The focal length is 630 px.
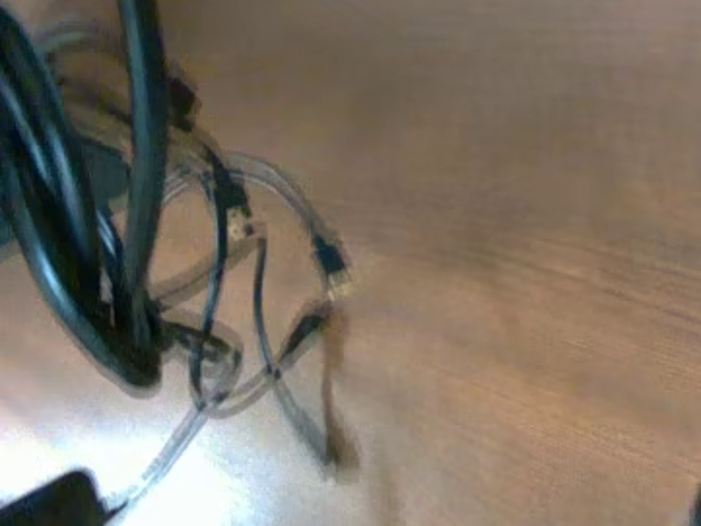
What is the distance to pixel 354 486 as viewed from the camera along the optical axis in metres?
0.395

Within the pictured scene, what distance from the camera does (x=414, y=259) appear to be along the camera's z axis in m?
0.434

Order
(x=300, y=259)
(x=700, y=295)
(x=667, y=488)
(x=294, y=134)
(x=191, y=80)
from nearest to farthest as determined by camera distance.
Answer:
1. (x=667, y=488)
2. (x=700, y=295)
3. (x=300, y=259)
4. (x=294, y=134)
5. (x=191, y=80)

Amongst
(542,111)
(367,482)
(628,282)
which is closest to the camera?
(628,282)

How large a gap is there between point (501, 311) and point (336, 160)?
0.635 feet

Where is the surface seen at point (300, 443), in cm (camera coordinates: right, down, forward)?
(-3.3, 12.2, 42.7)

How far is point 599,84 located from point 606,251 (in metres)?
0.122

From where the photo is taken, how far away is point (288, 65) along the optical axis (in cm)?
57.8

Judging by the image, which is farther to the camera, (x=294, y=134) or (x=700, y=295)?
(x=294, y=134)

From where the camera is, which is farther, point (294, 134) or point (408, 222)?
point (294, 134)

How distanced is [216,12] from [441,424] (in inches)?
19.61

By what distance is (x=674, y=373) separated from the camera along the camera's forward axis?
0.322 meters

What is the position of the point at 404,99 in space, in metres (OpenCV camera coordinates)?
(0.043, -0.127, 0.493)

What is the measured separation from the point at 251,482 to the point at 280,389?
66 mm

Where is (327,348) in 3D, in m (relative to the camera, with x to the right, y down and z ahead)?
(-0.015, 0.060, 0.444)

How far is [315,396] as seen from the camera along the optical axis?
434 millimetres

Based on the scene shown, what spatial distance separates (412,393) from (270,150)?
0.257 metres

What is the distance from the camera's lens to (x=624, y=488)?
31.5 centimetres

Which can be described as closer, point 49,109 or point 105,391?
point 49,109

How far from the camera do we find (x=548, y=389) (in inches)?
13.95

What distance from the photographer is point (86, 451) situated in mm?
529

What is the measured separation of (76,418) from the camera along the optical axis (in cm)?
54.9
